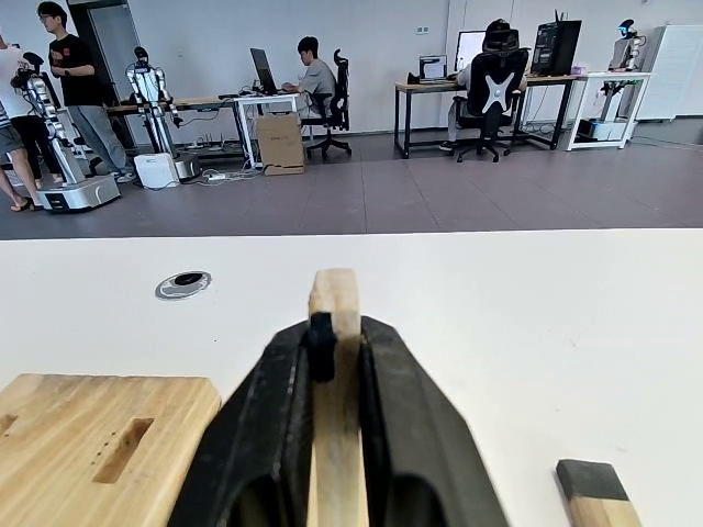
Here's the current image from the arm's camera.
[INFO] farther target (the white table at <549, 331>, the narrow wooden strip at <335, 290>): white table
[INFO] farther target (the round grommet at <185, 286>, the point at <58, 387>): round grommet at <185, 286>
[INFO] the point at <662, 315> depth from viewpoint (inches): 11.3
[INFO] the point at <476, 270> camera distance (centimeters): 36.0
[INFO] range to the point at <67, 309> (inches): 14.2
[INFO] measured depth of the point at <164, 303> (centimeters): 35.6
